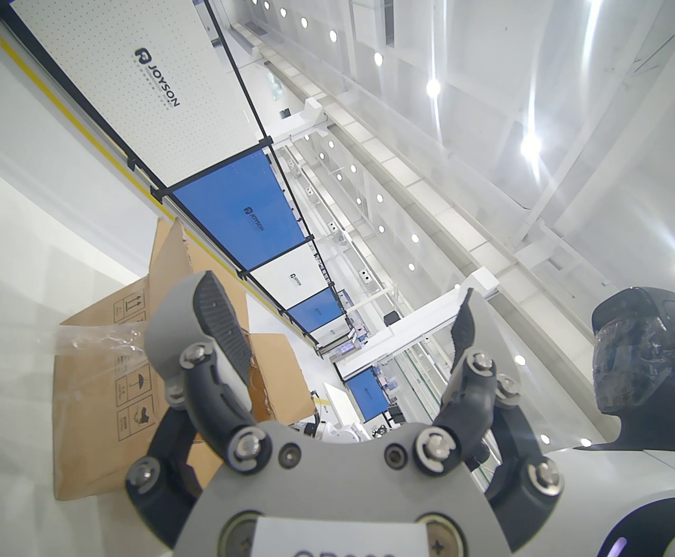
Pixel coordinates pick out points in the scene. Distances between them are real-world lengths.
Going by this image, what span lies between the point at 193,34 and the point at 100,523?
97.64 inches

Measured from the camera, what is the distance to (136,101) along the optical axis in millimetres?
1716

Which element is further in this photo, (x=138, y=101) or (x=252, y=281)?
(x=252, y=281)

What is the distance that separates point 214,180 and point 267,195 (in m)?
0.575

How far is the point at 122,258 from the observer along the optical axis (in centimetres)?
146.0

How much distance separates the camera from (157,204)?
2.233 meters

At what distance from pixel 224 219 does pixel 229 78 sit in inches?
53.77

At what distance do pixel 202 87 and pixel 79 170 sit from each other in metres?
1.051

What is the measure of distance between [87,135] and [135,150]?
335 mm

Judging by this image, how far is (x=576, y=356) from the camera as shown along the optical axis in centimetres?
551.4

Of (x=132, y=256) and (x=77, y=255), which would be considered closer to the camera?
(x=77, y=255)

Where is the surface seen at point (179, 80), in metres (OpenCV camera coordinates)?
(-1.217, -1.452, 1.745)

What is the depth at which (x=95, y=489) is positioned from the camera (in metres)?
0.256

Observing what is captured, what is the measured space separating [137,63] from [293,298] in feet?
12.009

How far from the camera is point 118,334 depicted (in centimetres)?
30.6

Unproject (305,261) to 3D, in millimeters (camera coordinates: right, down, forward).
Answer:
(-612, -269, 4049)

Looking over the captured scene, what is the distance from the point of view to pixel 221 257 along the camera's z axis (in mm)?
3166

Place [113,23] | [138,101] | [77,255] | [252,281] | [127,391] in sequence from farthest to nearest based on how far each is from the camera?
[252,281] → [138,101] → [113,23] → [77,255] → [127,391]

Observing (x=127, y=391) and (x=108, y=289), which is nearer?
(x=127, y=391)

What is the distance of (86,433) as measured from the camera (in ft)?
0.869

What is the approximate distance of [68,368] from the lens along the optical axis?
0.311 m

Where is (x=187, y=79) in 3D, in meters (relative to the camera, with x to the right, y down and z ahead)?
(-1.165, -1.472, 1.765)

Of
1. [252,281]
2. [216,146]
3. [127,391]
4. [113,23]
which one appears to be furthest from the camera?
[252,281]
